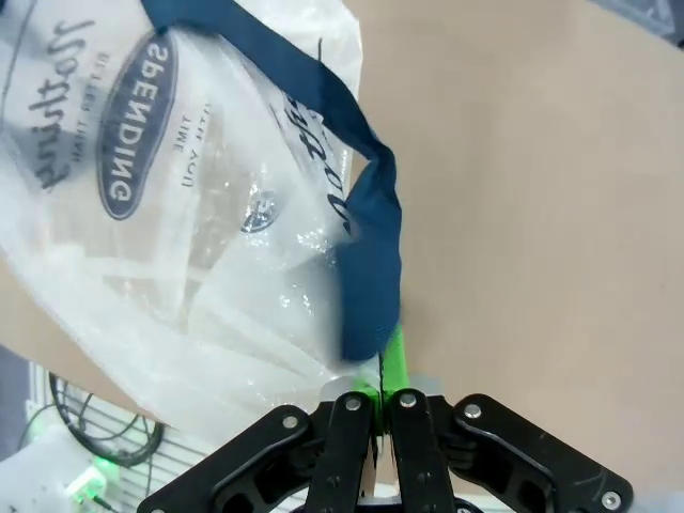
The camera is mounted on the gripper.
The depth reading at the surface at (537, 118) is 34.4 centimeters.
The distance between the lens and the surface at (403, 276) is 35.1 centimeters.
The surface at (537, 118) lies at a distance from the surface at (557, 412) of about 31.0 centimeters.
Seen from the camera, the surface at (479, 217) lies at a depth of 34.8 centimeters.
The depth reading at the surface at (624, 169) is 34.0 centimeters.
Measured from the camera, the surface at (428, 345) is 35.2 centimeters away.
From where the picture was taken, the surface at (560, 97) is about 34.2 centimeters away.
